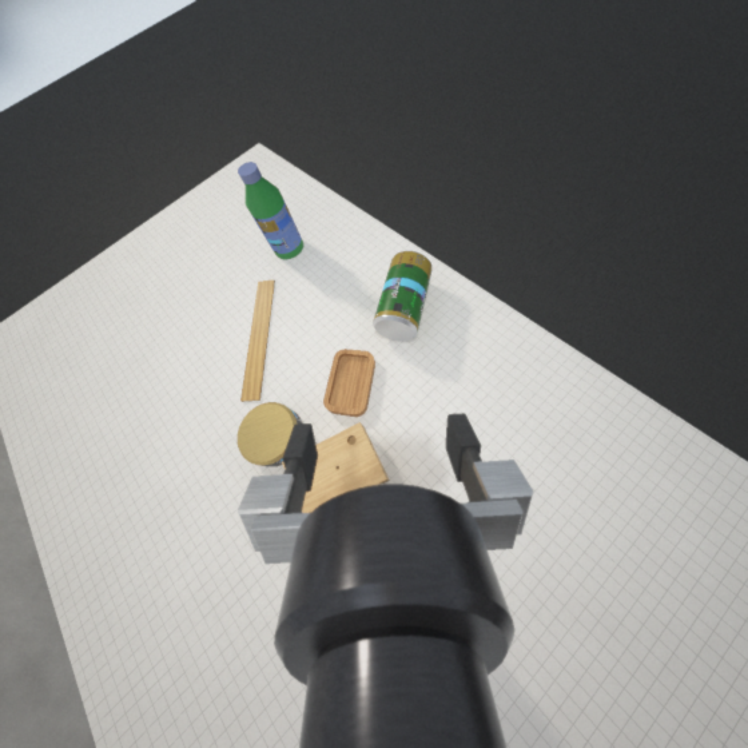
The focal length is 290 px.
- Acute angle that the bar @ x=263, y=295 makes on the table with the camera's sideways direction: 88°
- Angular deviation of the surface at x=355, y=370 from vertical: 90°
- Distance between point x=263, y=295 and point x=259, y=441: 27 centimeters
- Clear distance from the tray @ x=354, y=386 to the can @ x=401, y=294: 3 centimeters
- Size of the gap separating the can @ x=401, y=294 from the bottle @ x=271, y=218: 19 centimeters
